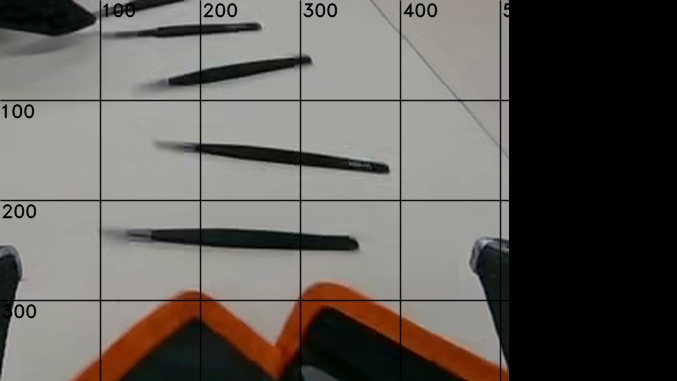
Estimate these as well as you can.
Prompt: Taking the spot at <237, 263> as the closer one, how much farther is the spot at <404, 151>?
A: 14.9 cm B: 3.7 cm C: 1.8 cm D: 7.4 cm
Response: D: 7.4 cm

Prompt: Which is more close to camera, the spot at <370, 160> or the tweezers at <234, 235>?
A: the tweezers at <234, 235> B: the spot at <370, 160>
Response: A: the tweezers at <234, 235>

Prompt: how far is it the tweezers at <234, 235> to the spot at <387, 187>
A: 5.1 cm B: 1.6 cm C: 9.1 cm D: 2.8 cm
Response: C: 9.1 cm

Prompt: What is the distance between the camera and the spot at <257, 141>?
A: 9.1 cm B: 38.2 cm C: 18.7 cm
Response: B: 38.2 cm

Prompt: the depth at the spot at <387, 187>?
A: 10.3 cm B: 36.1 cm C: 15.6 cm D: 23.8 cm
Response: B: 36.1 cm

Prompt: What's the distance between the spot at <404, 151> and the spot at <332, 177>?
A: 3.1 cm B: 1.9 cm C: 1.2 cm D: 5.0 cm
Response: D: 5.0 cm

